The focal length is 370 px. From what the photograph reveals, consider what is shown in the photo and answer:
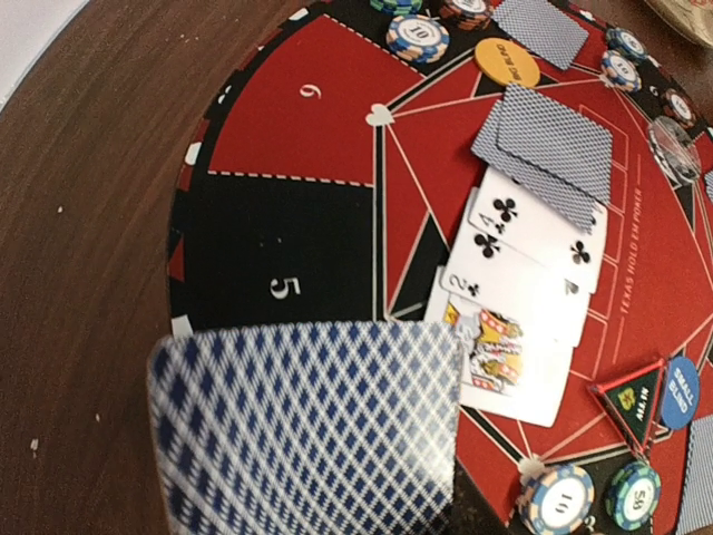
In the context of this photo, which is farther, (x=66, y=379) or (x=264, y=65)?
(x=264, y=65)

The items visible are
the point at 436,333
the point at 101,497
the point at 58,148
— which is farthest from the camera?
the point at 58,148

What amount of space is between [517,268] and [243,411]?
0.17 m

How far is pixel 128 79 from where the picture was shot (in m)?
0.19

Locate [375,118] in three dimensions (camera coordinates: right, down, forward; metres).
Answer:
(0.005, -0.090, 0.198)

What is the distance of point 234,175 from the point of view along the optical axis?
7.17 inches

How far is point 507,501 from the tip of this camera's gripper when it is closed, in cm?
11.5

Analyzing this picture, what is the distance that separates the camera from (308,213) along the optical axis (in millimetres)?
181

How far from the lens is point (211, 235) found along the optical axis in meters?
0.17

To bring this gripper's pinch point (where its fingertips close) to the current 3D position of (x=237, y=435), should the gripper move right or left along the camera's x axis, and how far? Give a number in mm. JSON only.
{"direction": "left", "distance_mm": 18}

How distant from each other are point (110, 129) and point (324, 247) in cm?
16.0

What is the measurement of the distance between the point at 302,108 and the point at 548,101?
0.523ft

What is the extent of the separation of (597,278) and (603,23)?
0.896 ft

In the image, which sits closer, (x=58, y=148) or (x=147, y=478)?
(x=147, y=478)

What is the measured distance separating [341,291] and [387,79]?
0.13 metres

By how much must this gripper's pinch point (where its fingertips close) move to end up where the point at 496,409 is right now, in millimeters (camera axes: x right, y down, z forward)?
(62, 11, 76)

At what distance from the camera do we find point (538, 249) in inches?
7.32

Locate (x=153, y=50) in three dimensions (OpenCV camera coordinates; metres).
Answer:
(-0.149, -0.159, 0.200)

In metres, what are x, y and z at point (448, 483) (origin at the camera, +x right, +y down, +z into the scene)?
(0.016, 0.040, 0.065)

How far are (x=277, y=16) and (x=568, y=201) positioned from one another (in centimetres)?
22.8

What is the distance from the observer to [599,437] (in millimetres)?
171

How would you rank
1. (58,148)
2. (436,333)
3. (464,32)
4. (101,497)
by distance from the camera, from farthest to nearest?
(464,32)
(58,148)
(101,497)
(436,333)

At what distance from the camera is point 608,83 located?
9.17 inches

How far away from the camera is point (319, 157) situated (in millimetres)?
189

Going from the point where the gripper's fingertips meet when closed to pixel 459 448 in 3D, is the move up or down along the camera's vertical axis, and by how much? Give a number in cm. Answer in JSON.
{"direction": "down", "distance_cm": 2.8}

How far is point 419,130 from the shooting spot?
199 mm
